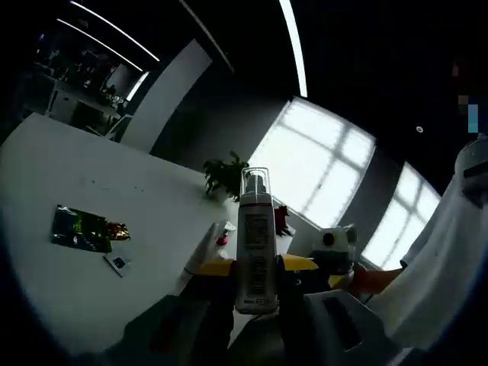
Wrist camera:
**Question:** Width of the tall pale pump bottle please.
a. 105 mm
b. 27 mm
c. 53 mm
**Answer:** b

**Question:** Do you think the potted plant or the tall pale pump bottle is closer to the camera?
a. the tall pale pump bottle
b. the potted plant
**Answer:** a

